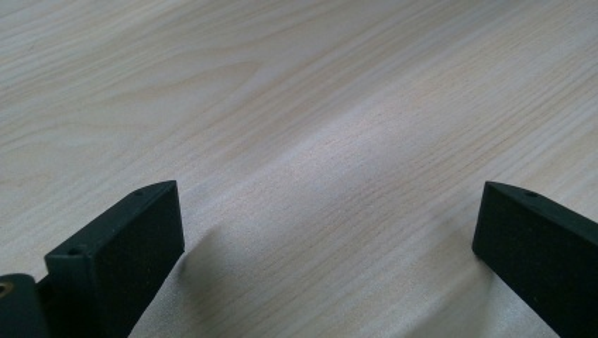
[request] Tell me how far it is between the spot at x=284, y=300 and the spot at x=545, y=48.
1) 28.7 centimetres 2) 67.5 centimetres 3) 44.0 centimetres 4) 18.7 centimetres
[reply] 4
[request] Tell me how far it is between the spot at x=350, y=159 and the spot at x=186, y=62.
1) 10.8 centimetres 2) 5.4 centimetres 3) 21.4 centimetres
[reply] 1
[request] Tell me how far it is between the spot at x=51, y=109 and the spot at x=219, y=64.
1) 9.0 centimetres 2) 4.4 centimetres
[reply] 1
